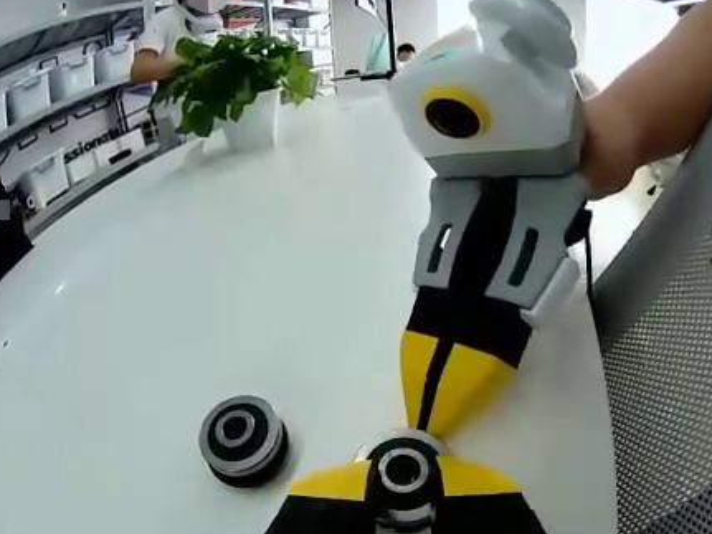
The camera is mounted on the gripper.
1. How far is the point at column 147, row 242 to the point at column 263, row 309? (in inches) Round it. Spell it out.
eleven inches
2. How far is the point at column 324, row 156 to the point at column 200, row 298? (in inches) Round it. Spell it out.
fifteen inches
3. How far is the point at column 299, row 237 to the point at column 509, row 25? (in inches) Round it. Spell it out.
ten inches
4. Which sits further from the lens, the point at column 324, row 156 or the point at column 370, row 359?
the point at column 324, row 156
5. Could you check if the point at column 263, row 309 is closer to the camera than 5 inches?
no
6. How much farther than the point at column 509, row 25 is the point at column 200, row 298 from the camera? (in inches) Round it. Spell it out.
seven inches
